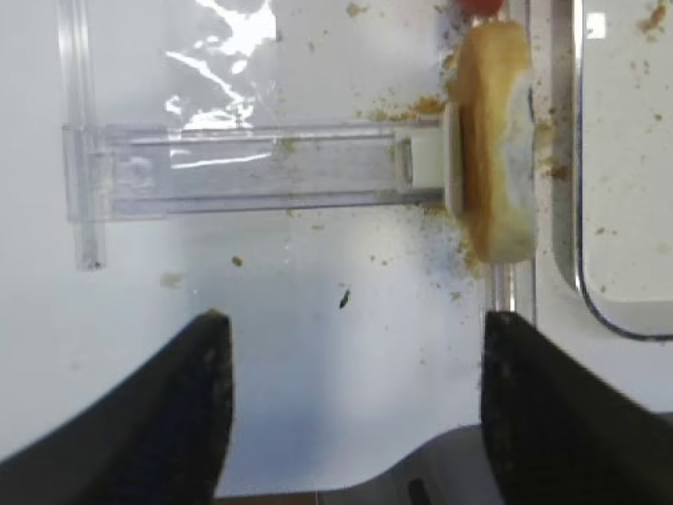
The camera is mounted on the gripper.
(1) Find the distance between the tray at (672, 307) and the camera. (Unit: cm) Round it.
Solution: 28
(2) Quick one: depth of pixel (289, 439) (cm)? Round it.
Solution: 29
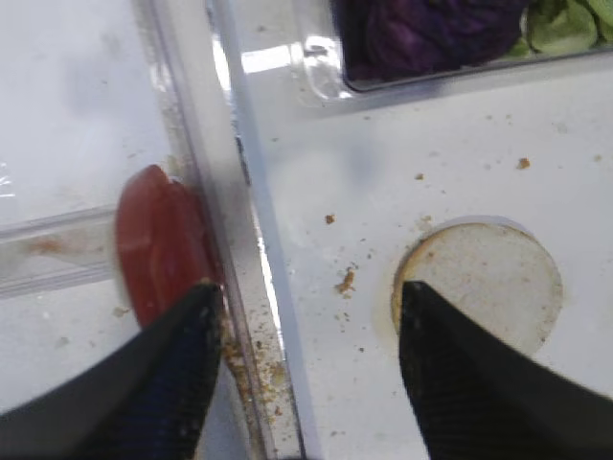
(3) Find the distance between the tomato slices at (158, 244) and the camera. (Unit: cm) Round it.
Solution: 17
(4) Quick one: depth of pixel (310, 172) (cm)? Round it.
Solution: 25
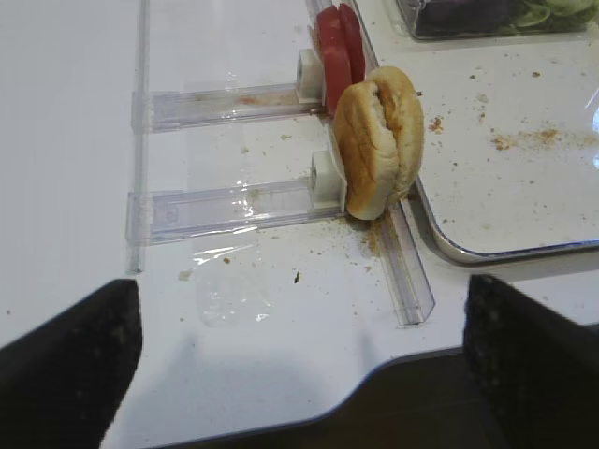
(5) Find the distance between the bun halves at (376, 140) and the camera. (Unit: cm) Round it.
Solution: 26
(6) Quick one: depth of pixel (321, 65) (cm)? Round it.
Solution: 34
